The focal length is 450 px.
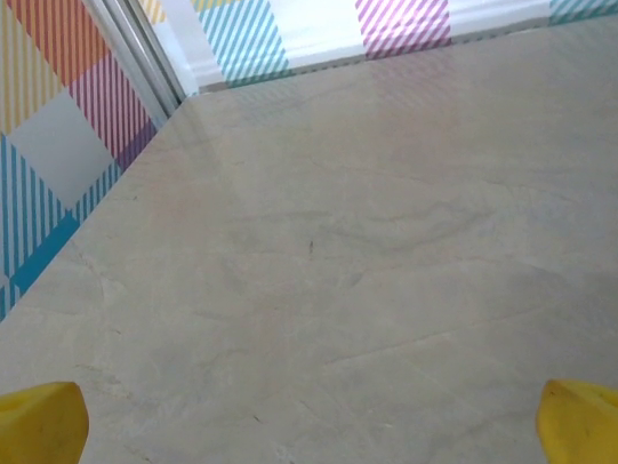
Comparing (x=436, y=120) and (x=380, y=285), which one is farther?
(x=436, y=120)

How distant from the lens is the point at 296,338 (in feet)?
0.745

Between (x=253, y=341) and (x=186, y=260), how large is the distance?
0.308 ft

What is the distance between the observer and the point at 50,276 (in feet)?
1.102

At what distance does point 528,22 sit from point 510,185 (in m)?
0.246

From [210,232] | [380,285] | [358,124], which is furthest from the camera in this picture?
[358,124]

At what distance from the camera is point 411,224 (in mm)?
263

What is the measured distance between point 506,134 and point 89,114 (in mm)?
405

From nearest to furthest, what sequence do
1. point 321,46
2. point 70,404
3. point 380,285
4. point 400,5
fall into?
point 70,404 → point 380,285 → point 400,5 → point 321,46

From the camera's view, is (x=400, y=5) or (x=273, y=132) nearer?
(x=273, y=132)

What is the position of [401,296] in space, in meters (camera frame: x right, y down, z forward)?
(0.047, 0.033, 0.227)

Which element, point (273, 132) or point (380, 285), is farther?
point (273, 132)

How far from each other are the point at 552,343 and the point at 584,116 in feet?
0.580

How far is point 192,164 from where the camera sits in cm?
40.2

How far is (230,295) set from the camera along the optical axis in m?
0.264

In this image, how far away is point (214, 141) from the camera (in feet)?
1.390

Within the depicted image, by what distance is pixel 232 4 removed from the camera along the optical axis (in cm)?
47.8

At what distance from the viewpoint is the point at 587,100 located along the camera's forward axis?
0.301 meters

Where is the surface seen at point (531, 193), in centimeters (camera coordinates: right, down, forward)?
(12.6, -2.2, 25.3)

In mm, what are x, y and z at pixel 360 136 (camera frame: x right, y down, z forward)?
(40, -74, 352)

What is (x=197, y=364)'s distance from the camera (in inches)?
9.20

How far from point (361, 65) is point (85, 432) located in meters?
0.425

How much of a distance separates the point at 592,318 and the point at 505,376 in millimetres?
47
